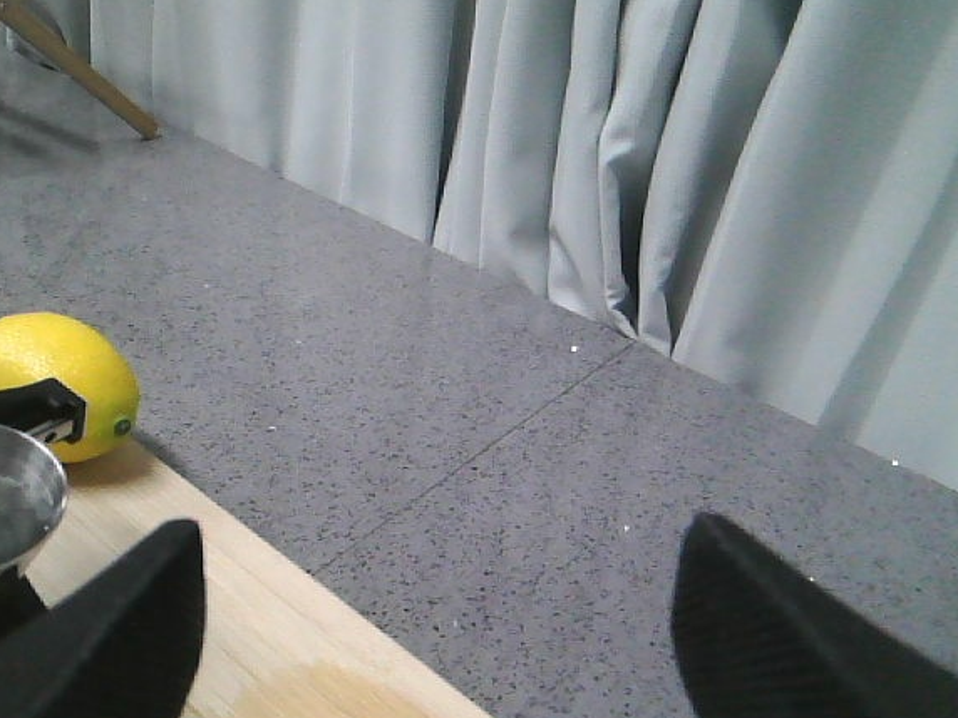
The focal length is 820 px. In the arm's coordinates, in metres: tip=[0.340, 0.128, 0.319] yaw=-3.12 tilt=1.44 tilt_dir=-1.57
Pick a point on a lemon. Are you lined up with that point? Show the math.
Lemon: at (30, 347)
Spot straight below the gripper: below the image
Gap right in the image ≈ -0.168 m
Gap up in the image ≈ 0.228 m
Image right, in the arm's axes = (cos(yaw), sin(yaw)) = (cos(-3.12), sin(-3.12)) = (-1.000, -0.022)
Image up, in the arm's axes = (-sin(yaw), cos(yaw)) = (0.022, -1.000)
Move = gap right × image right + gap up × image up = -0.168 × (-1.000, -0.022) + 0.228 × (0.022, -1.000) = (0.173, -0.224) m
New position = tip + move = (0.340, 0.128) + (0.173, -0.224) = (0.513, -0.096) m
Length of the move = √(0.173² + (-0.224)²) = 0.283 m
Lined up (within 0.02 m)? 0.283 ≥ 0.02, so no
